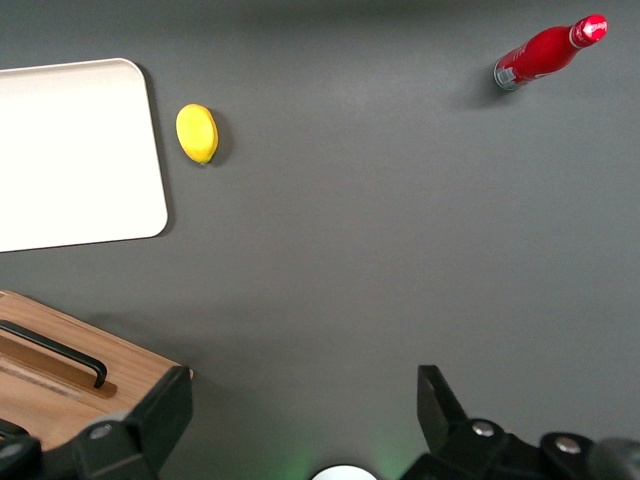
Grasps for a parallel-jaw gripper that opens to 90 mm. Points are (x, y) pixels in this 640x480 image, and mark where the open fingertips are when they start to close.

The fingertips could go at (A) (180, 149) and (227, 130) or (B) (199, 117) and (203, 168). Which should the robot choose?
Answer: A

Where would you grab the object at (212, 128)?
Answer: [[173, 125], [226, 145]]

